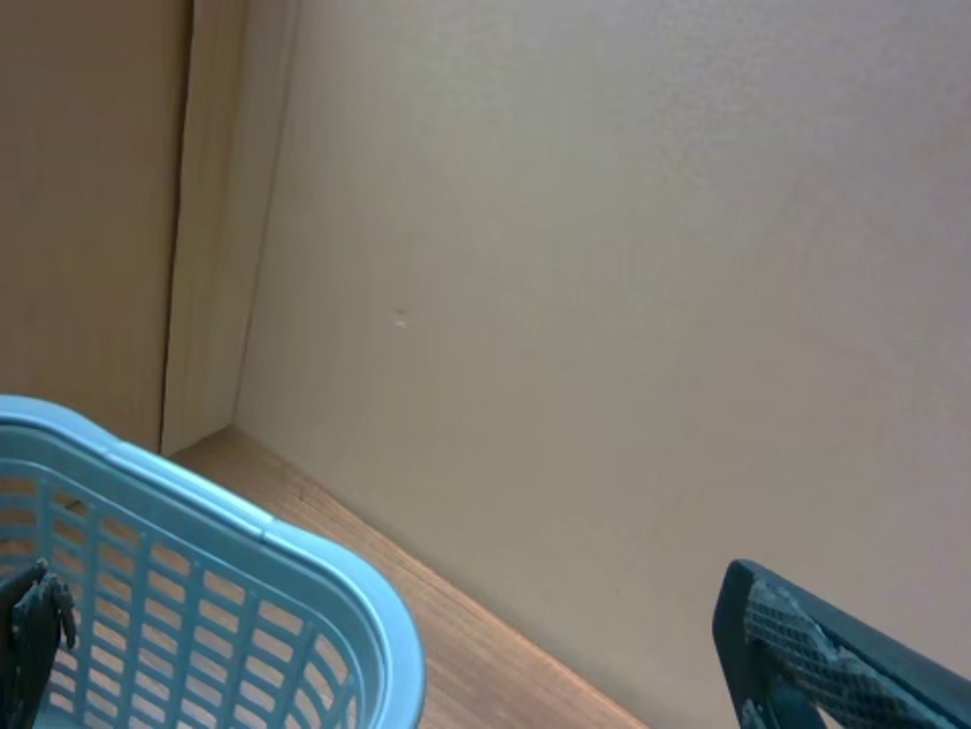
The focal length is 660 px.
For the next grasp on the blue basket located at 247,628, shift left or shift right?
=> left
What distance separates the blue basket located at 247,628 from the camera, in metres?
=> 0.36 meters
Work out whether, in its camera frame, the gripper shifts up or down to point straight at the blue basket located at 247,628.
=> down
